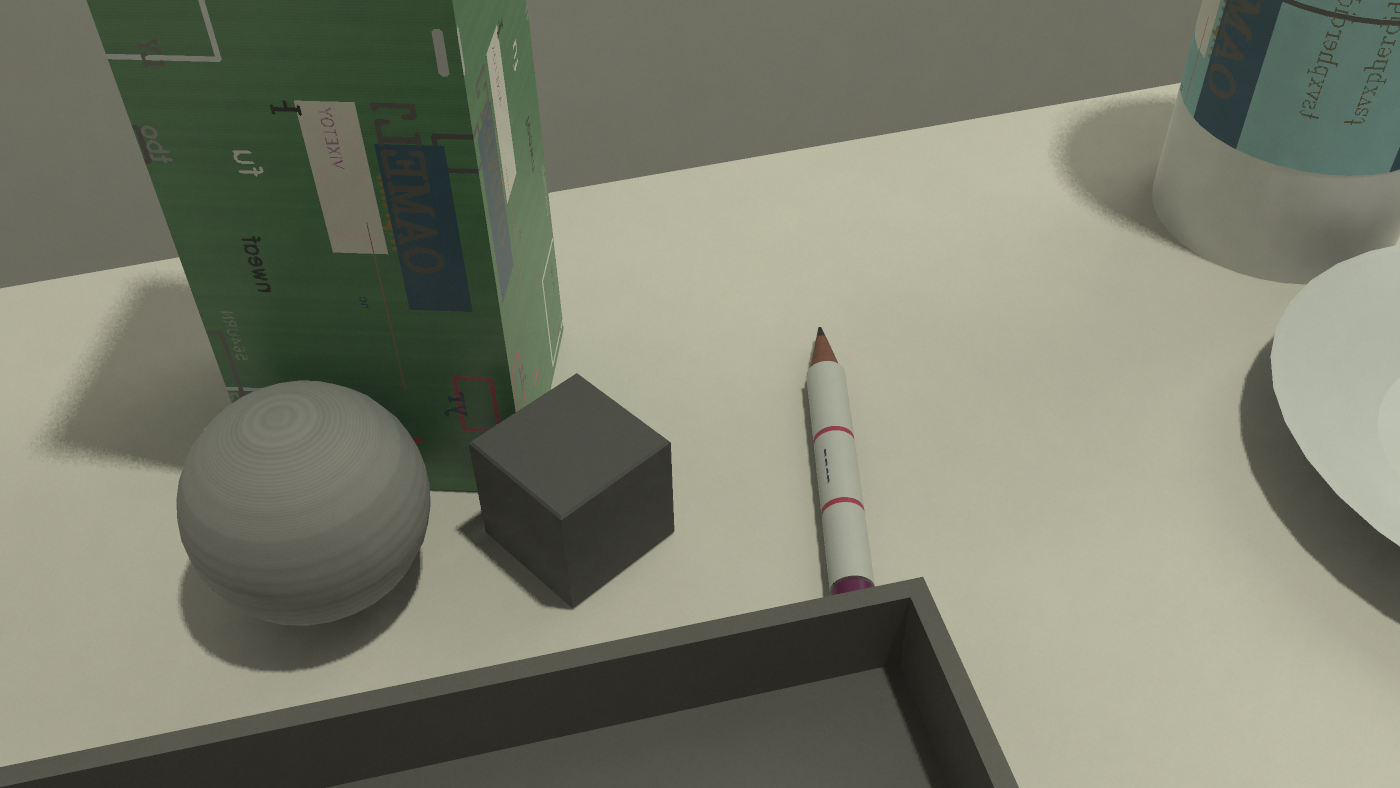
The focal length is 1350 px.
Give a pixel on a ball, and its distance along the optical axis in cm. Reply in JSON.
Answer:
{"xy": [303, 503], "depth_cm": 28.7}

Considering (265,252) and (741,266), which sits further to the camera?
(741,266)

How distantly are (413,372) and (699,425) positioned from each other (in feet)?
0.276

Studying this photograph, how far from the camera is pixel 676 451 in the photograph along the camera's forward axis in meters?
0.364

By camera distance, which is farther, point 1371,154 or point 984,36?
point 984,36

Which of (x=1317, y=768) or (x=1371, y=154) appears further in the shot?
(x=1371, y=154)

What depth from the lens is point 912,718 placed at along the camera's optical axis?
0.300 meters

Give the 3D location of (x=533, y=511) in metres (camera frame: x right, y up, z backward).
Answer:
(-0.039, -0.027, -0.313)

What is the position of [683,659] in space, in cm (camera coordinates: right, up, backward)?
(-0.4, -5.7, -28.9)

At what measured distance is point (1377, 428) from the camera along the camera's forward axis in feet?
1.184

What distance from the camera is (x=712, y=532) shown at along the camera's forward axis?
34.3 cm

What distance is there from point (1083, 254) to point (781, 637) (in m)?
0.192

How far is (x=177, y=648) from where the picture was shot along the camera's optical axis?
320 mm

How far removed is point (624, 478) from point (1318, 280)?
210mm

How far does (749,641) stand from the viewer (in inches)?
11.43

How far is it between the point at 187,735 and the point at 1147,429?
25.2 cm

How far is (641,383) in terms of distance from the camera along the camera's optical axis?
0.383 m

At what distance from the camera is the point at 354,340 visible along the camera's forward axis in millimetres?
318
